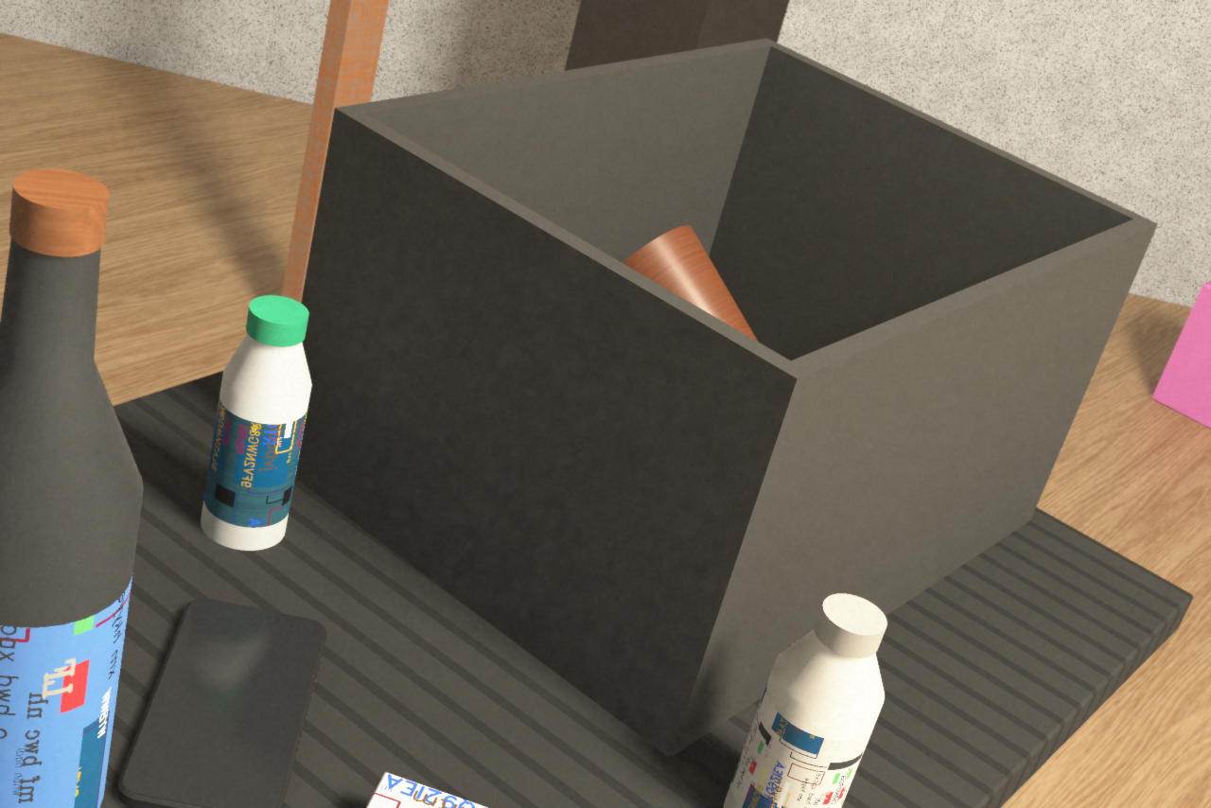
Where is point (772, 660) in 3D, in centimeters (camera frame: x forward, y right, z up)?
(91.1, 8.7, -13.4)

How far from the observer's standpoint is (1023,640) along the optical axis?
1034 millimetres

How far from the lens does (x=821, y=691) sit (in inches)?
30.70

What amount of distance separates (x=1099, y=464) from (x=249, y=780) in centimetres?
239.0

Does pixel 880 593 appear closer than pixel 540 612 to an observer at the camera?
No

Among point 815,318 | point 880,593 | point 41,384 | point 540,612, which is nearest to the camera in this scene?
point 41,384

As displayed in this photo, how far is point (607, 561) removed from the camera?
859mm

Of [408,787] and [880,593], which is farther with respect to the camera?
[880,593]

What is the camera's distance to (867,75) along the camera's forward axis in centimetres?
344.5

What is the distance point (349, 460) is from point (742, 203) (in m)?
0.397

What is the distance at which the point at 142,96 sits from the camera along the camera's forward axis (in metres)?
3.318

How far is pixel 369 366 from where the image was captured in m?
0.934

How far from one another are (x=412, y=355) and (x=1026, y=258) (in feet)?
1.376

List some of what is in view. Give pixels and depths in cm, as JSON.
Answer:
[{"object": "bottle", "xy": [258, 429], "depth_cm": 89.1}]

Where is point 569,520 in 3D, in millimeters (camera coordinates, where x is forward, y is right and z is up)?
(869, -18, -58)

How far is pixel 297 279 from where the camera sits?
8.538 ft

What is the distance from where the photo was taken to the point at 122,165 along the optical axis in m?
3.041

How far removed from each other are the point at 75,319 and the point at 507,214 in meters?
0.301
